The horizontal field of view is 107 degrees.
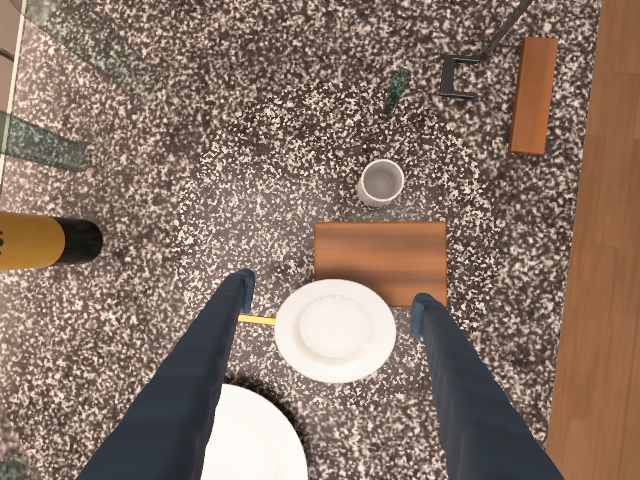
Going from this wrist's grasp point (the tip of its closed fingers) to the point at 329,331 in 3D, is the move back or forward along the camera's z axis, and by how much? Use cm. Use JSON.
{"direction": "forward", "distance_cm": 7.1}

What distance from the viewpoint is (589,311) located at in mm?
1214

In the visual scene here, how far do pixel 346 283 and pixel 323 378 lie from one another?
169mm

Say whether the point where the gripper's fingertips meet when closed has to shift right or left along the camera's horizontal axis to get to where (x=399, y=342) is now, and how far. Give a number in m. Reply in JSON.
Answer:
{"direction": "right", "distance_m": 0.113}

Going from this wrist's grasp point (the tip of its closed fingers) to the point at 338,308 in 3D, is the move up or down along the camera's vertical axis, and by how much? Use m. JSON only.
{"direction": "down", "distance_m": 0.029}

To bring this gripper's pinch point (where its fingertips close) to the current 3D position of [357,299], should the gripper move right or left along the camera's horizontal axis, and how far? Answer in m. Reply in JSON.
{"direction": "right", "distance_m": 0.039}

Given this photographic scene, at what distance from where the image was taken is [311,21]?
390mm

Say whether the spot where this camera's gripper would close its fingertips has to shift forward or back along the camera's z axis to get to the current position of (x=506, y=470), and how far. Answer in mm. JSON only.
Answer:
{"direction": "back", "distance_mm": 231}

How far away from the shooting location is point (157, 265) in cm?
39.8

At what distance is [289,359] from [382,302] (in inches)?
6.69

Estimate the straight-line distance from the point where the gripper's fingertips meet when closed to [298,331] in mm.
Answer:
109

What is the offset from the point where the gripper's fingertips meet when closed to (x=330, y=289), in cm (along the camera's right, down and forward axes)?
(0.1, -0.4, 3.7)

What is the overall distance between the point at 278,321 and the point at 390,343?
169mm

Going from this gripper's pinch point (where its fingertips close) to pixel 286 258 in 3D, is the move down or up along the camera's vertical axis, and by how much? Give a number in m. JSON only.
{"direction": "up", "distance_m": 0.043}

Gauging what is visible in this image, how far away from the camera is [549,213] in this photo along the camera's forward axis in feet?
1.207

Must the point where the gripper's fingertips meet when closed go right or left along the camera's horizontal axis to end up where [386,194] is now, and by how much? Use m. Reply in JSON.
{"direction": "right", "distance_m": 0.092}

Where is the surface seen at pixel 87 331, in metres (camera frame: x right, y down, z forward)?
(-0.396, 0.156, 0.402)

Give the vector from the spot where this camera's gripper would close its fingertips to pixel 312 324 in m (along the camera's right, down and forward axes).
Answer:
(-0.026, 0.056, 0.069)

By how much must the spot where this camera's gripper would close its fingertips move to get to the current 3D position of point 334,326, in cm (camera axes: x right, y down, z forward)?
(0.8, 5.9, 6.8)

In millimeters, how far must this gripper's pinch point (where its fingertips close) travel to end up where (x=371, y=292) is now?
66
